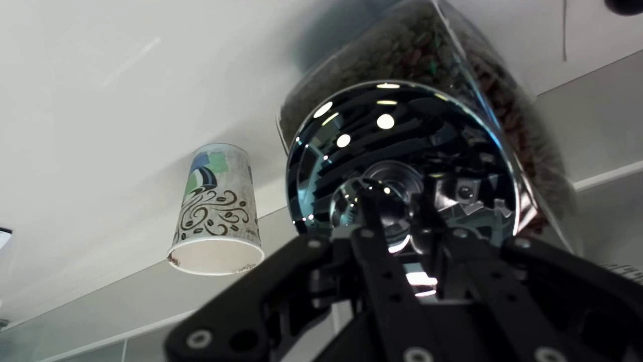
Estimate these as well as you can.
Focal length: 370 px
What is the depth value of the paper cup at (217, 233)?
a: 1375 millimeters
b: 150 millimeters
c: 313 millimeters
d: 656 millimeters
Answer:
c: 313 millimeters
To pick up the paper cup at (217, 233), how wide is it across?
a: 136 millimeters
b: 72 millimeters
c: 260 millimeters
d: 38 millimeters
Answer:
b: 72 millimeters
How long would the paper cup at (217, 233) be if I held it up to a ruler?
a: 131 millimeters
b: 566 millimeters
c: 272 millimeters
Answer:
a: 131 millimeters
